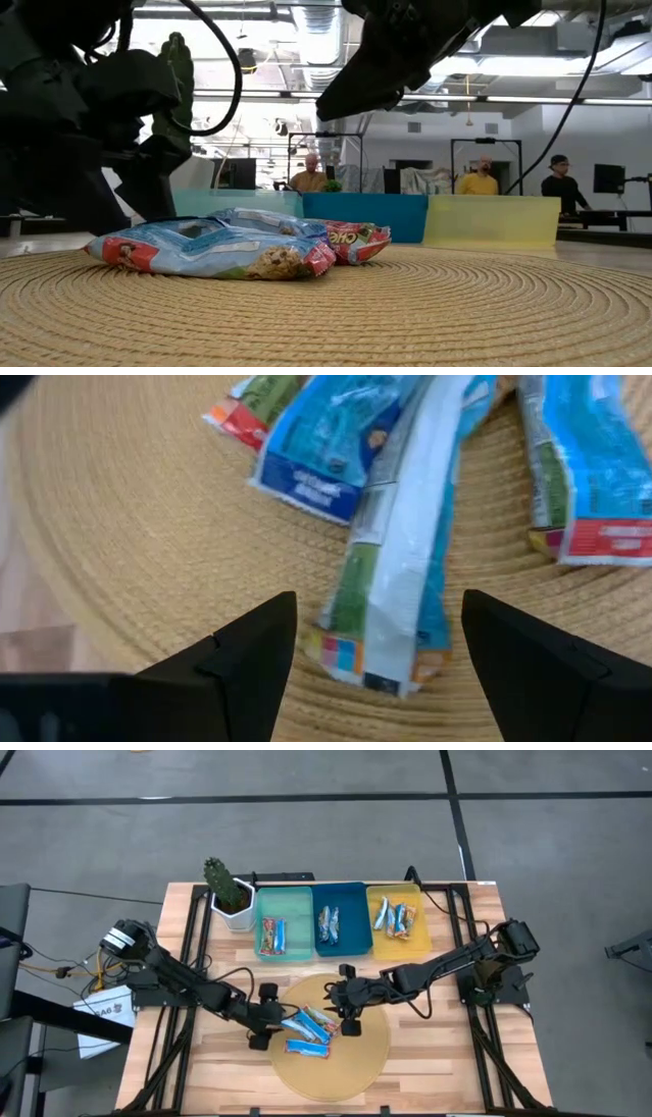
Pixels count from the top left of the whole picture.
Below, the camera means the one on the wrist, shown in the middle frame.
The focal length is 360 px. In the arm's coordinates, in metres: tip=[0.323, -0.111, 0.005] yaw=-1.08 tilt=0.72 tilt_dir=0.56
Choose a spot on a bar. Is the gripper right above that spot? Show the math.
Bar: pixel (397, 554)
Where the gripper would land: (382, 608)
Offset right in the image: about 0.004 m
Offset up in the image: about 0.012 m
Image right, in the arm's axes = (cos(yaw), sin(yaw)) = (cos(-1.08), sin(-1.08)) = (0.471, -0.882)
Image up, in the arm's axes = (-sin(yaw), cos(yaw)) = (0.882, 0.471)
Move = offset right * image right + offset up * image up = 0.004 * (0.471, -0.882) + 0.012 * (0.882, 0.471) = (0.012, 0.002) m
New position = tip + move = (0.323, -0.111) + (0.012, 0.002) = (0.335, -0.109) m
Length of the move = sqrt(0.012^2 + 0.002^2) = 0.012 m
Lined up (within 0.02 m)? 0.012 < 0.02, so yes
